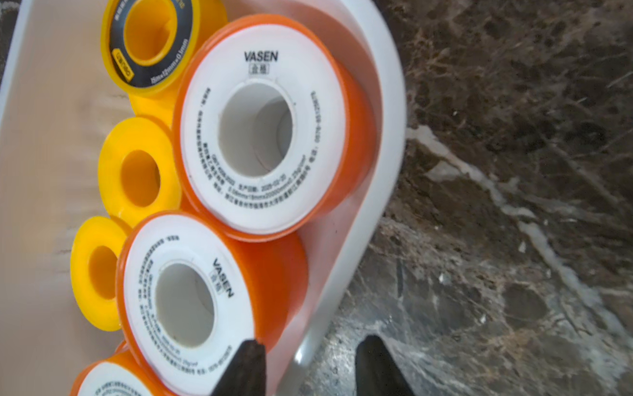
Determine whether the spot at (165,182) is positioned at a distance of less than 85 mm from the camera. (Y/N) N
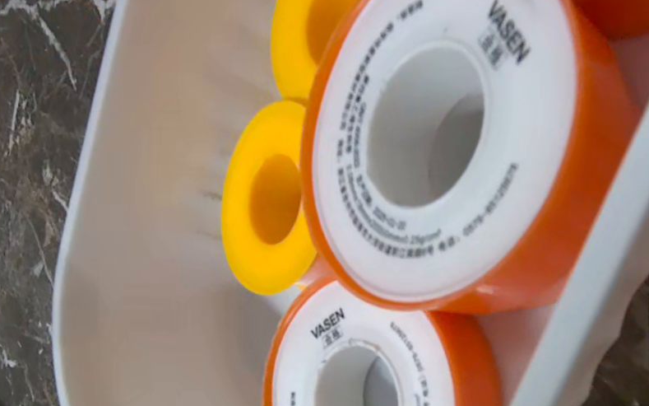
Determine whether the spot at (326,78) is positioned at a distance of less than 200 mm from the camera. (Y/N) Y
